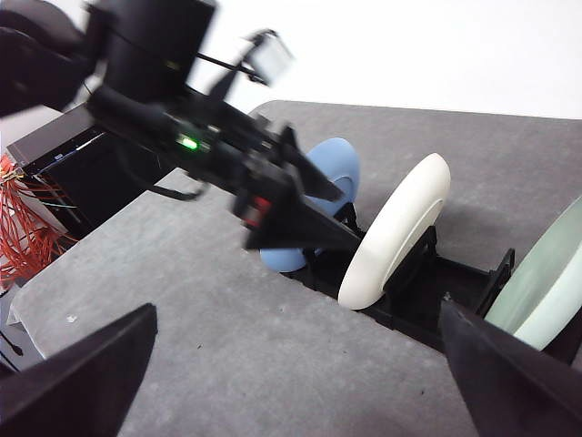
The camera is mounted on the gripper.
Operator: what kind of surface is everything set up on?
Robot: it's a grey tabletop with a slightly mottled look.
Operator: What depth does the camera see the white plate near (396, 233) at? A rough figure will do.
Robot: about 37 cm
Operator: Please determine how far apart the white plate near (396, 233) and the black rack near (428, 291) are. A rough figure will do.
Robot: about 17 cm
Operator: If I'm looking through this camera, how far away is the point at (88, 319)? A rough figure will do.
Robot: about 68 cm
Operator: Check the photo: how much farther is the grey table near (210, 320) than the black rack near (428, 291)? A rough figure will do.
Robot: about 9 cm
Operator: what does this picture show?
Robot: a black robot arm is reaching toward blue, white and pale green plates standing in a black rack, with some orange wires off to the left.
